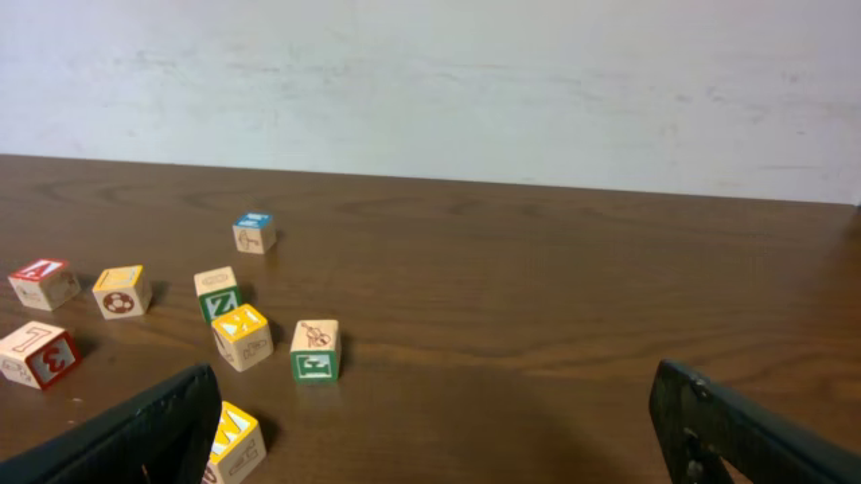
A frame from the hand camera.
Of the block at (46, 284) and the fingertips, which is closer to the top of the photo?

The block at (46, 284).

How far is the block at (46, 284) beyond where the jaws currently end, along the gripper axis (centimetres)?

About 22.4 cm.

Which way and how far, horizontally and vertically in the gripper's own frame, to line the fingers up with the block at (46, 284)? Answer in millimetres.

Left 304 mm, down 103 mm.

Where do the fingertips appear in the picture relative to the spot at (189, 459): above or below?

Above.

